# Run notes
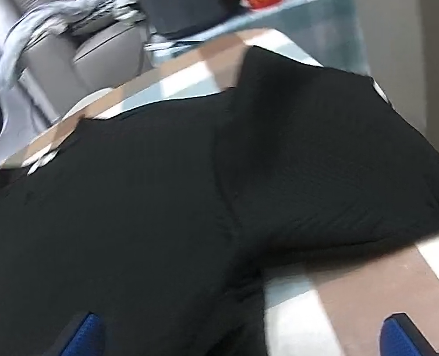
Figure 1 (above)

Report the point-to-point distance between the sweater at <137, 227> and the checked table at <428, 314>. 0.220 meters
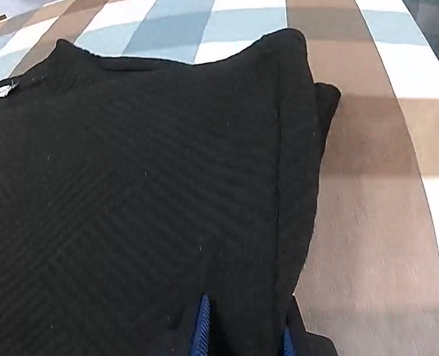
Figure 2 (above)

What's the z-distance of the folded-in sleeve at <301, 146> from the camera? 0.158 meters
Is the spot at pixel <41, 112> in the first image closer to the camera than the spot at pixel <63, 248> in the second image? no
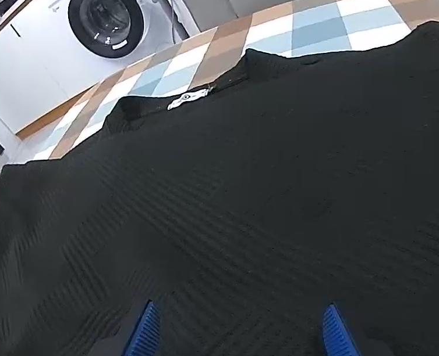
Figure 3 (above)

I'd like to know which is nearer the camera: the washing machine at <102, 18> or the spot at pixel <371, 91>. the spot at pixel <371, 91>
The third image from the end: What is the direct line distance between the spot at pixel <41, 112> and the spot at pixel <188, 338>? 2.089 meters
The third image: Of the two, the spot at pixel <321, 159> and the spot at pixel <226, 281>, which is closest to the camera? the spot at pixel <226, 281>
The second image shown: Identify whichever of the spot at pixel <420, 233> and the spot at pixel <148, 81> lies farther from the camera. the spot at pixel <148, 81>
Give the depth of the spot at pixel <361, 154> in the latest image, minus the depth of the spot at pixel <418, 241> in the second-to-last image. 0.058 meters
